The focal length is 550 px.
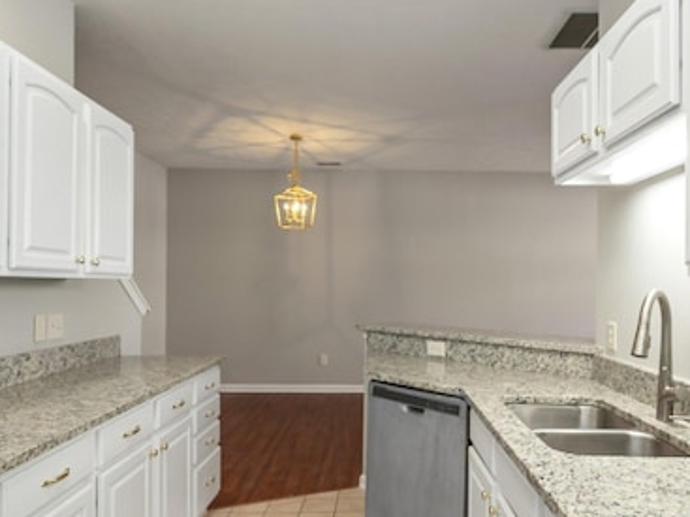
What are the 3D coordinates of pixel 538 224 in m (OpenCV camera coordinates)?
(2.39, -0.40, 6.63)

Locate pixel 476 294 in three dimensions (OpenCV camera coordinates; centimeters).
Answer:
(162, 45, 660)

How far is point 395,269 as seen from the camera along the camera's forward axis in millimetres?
6631

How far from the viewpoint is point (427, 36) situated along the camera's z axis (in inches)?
118

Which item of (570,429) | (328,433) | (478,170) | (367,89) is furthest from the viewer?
(478,170)

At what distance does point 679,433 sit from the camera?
1.39 m

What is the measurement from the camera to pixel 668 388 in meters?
1.49

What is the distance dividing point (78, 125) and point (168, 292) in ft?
15.2

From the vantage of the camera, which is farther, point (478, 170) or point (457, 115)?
point (478, 170)

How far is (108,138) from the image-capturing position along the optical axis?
2.54m

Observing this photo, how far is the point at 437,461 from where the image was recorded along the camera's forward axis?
7.01 feet

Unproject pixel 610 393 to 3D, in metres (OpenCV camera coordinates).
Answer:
(0.99, 0.50, 1.95)

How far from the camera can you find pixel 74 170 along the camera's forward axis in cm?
225

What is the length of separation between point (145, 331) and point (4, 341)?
4162 millimetres

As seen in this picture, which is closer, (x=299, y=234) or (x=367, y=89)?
(x=367, y=89)

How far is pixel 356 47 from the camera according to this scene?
125 inches

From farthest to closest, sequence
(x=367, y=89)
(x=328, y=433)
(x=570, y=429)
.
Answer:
(x=328, y=433) > (x=367, y=89) > (x=570, y=429)

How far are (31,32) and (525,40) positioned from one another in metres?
2.37

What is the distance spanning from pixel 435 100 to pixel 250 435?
10.3 feet

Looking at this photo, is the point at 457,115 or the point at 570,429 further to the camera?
the point at 457,115

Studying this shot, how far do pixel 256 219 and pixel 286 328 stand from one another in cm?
135

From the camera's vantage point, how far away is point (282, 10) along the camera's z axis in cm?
278

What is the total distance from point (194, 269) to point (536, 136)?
13.6 ft
